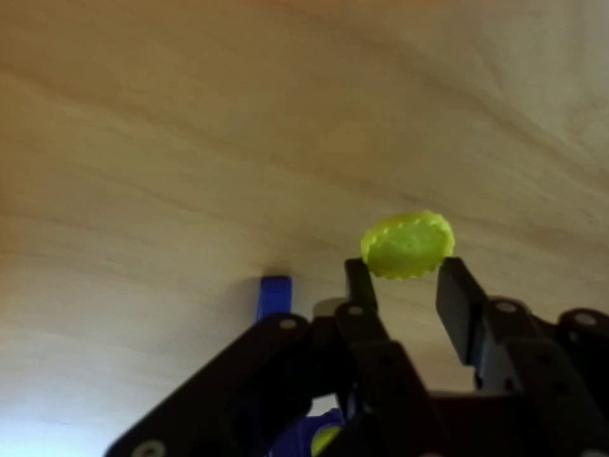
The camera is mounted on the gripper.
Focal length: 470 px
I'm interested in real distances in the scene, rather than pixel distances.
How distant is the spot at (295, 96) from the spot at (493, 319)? 0.101 metres.
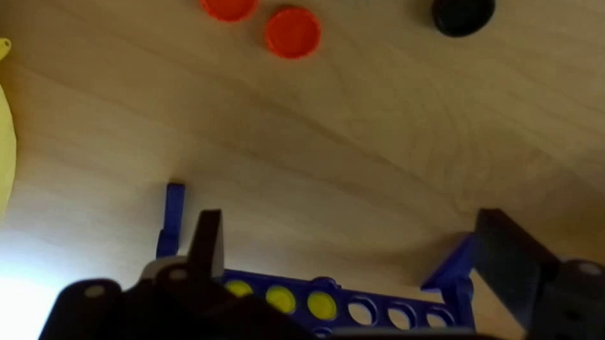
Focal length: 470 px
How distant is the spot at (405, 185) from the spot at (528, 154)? 0.087 metres.
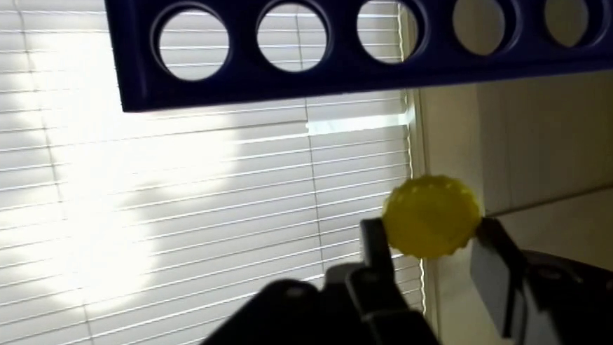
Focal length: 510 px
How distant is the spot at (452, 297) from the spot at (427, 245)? 0.738 metres.
